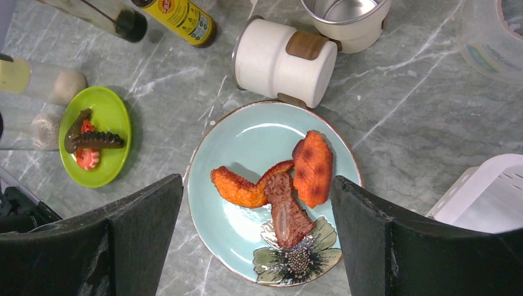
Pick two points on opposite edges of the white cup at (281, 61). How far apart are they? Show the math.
Physical span: about 6.8 cm
Opposite edges: (270, 97), (293, 28)
Span in the image = sqrt((293 - 270)^2 + (97 - 28)^2) = 73 px
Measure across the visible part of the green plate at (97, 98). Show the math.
Physical span: about 15.1 cm
Opposite edges: (95, 86), (95, 187)
Span in the image = 187 - 86 = 101 px
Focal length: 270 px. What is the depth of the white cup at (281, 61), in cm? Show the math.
Distance from the camera = focal length * physical span / span in the image = 270 * 6.8 / 73 = 25.2 cm
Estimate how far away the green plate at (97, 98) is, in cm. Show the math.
Distance from the camera = focal length * physical span / span in the image = 270 * 15.1 / 101 = 40.4 cm
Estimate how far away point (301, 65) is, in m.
0.24
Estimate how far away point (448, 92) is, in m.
0.25
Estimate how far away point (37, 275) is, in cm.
5.7
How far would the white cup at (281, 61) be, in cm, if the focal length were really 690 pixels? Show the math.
Distance from the camera = focal length * physical span / span in the image = 690 * 6.8 / 73 = 64.3 cm
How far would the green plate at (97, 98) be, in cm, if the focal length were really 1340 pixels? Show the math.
Distance from the camera = focal length * physical span / span in the image = 1340 * 15.1 / 101 = 200.3 cm
